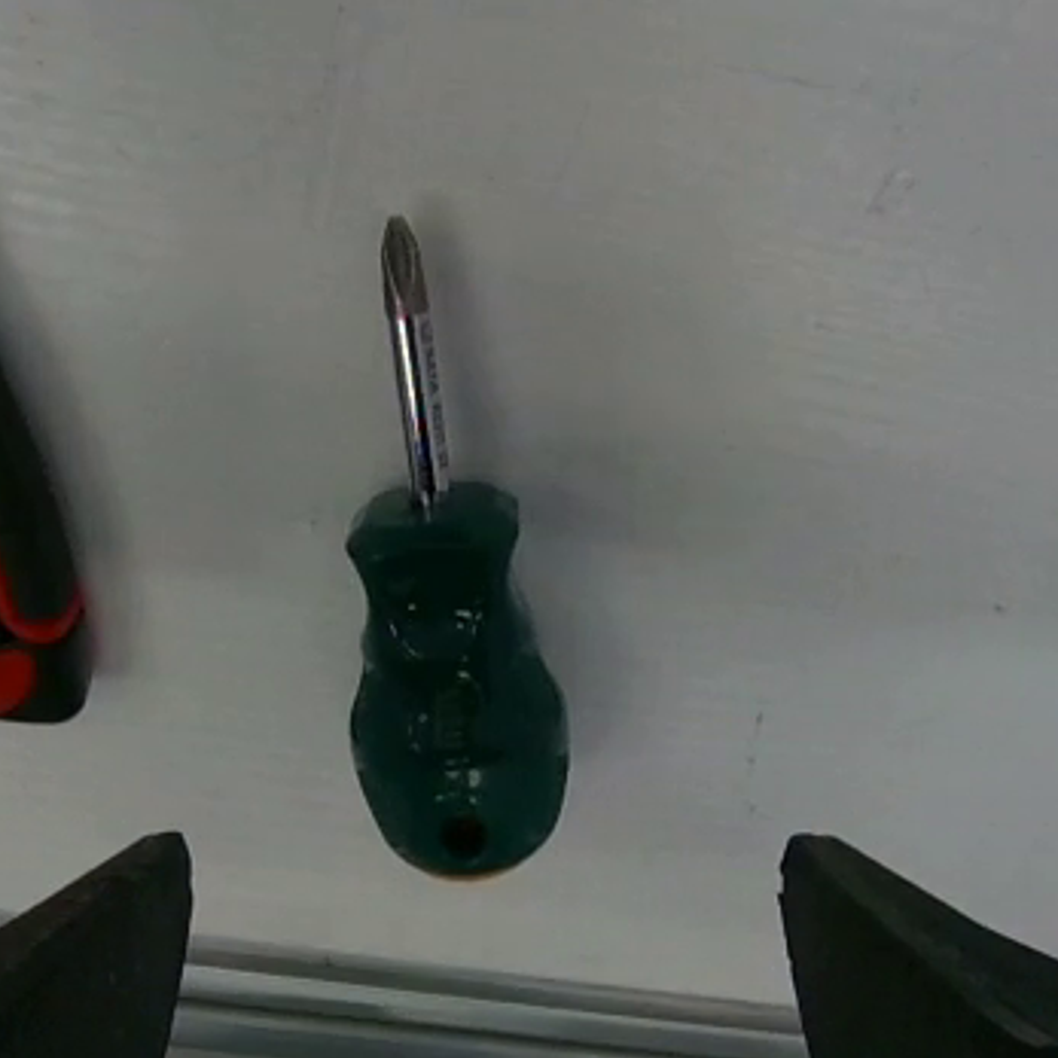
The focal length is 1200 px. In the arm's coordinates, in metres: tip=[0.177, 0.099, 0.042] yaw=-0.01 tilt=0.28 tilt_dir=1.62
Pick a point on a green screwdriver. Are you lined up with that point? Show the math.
Green screwdriver: at (458, 675)
Going straight down, the gripper lands at: (483, 756)
Error right in the image ≈ -0.003 m
Error up in the image ≈ 0.011 m
Image right, in the arm's axes = (cos(yaw), sin(yaw)) = (cos(-0.01), sin(-0.01)) = (1.000, -0.010)
Image up, in the arm's axes = (-sin(yaw), cos(yaw)) = (0.010, 1.000)
Move = error right × image right + error up × image up = -0.003 × (1.000, -0.010) + 0.011 × (0.010, 1.000) = (-0.003, 0.011) m
Goal = tip + move = (0.177, 0.099) + (-0.003, 0.011) = (0.174, 0.110) m
Length of the move = √((-0.003)² + 0.011²) = 0.011 m
Lined up (within 0.02 m)? 0.011 < 0.02, so yes
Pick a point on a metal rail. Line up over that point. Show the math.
Metal rail: at (422, 995)
Going straight down, the gripper lands at: (483, 756)
Error right in the image ≈ -0.014 m
Error up in the image ≈ -0.085 m
Image right, in the arm's axes = (cos(yaw), sin(yaw)) = (cos(-0.01), sin(-0.01)) = (1.000, -0.010)
Image up, in the arm's axes = (-sin(yaw), cos(yaw)) = (0.010, 1.000)
Move = error right × image right + error up × image up = -0.014 × (1.000, -0.010) + (-0.085) × (0.010, 1.000) = (-0.015, -0.085) m
Goal = tip + move = (0.177, 0.099) + (-0.015, -0.085) = (0.162, 0.014) m
Length of the move = √((-0.015)² + (-0.085)²) = 0.086 m
Lined up before the move (within 0.02 m)? 0.086 ≥ 0.02, so no
